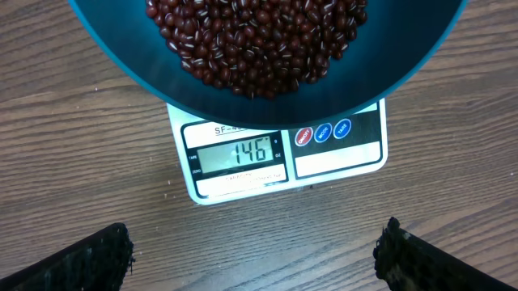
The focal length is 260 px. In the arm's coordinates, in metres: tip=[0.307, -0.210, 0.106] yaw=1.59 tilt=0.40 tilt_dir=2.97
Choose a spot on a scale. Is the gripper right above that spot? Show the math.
Scale: at (241, 162)
Spot straight below the gripper: (248, 183)
Offset right in the image ≈ -0.005 m
Offset up in the image ≈ 0.015 m
Image right, in the arm's axes = (cos(yaw), sin(yaw)) = (cos(1.59), sin(1.59)) = (-0.019, 1.000)
Image up, in the arm's axes = (-sin(yaw), cos(yaw)) = (-1.000, -0.019)
Move = offset right × image right + offset up × image up = -0.005 × (-0.019, 1.000) + 0.015 × (-1.000, -0.019) = (-0.015, -0.005) m
Goal = tip + move = (0.307, -0.210) + (-0.015, -0.005) = (0.292, -0.215) m
Distance to move = √((-0.015)² + (-0.005)²) = 0.016 m
Lined up (within 0.02 m)? 0.016 < 0.02, so yes
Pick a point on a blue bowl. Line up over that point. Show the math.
Blue bowl: at (405, 31)
Spot straight below the gripper: (248, 183)
Offset right in the image ≈ 0.073 m
Offset up in the image ≈ 0.088 m
Image right, in the arm's axes = (cos(yaw), sin(yaw)) = (cos(1.59), sin(1.59)) = (-0.019, 1.000)
Image up, in the arm's axes = (-sin(yaw), cos(yaw)) = (-1.000, -0.019)
Move = offset right × image right + offset up × image up = 0.073 × (-0.019, 1.000) + 0.088 × (-1.000, -0.019) = (-0.089, 0.071) m
Goal = tip + move = (0.307, -0.210) + (-0.089, 0.071) = (0.218, -0.139) m
Distance to move = √((-0.089)² + 0.071²) = 0.114 m
Lined up before moving (within 0.02 m)? 0.114 ≥ 0.02, so no
